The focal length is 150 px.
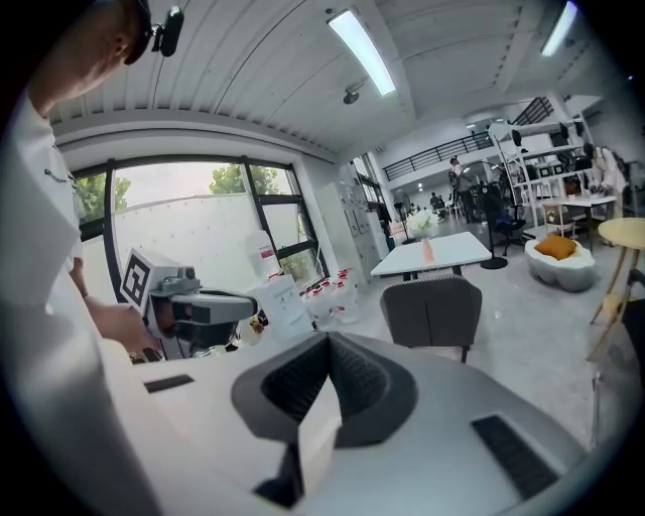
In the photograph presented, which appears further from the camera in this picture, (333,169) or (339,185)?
(333,169)

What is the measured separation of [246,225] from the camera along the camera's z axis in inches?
70.47

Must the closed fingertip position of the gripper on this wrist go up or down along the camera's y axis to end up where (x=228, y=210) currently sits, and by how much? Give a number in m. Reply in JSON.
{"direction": "up", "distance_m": 0.621}

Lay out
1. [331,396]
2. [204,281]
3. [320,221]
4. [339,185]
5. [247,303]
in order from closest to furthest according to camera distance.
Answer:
[247,303] < [331,396] < [204,281] < [339,185] < [320,221]

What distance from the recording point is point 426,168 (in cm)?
474.0

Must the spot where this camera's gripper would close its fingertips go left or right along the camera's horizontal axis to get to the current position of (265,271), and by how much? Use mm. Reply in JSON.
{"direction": "left", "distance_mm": 566}

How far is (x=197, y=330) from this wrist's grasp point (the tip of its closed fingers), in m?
0.189

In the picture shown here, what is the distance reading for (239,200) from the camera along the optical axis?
176.0 centimetres

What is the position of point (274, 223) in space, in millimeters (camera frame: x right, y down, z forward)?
(-799, -491, 2162)

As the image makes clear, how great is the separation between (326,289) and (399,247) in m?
0.988

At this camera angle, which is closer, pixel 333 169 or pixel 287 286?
pixel 287 286

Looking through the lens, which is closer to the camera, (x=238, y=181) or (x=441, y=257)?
(x=441, y=257)

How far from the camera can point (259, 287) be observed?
128.2 centimetres

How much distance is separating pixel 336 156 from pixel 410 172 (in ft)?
12.325

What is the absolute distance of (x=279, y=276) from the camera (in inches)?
54.43

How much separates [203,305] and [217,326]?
0.145 feet

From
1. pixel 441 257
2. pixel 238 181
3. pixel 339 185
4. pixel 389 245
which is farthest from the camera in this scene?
pixel 389 245

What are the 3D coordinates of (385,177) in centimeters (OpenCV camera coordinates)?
(239.6, -328.4, 573.2)

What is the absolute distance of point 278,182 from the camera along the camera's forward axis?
2.330 m

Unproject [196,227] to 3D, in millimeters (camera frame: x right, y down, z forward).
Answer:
(-1432, -313, 1323)

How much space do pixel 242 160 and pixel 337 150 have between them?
7.165 feet

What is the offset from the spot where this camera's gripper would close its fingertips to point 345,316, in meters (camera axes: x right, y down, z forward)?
(0.211, 0.684, 1.647)

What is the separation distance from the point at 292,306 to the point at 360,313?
939 mm

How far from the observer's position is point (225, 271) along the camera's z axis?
1507mm

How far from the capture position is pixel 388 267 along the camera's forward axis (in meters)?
0.958

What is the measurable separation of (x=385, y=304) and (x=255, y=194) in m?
2.053

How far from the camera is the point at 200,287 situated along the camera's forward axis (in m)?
0.198
